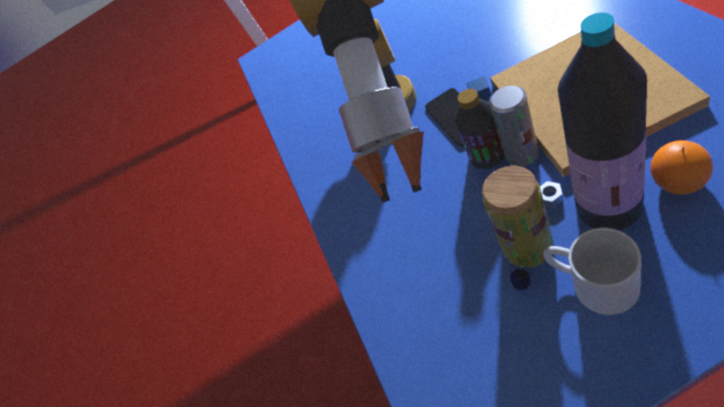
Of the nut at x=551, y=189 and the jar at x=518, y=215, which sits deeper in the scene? the nut
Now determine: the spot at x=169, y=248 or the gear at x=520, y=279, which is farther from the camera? the spot at x=169, y=248
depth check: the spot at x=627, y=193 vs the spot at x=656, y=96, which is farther the spot at x=656, y=96
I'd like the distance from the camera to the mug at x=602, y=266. about 24.5 inches
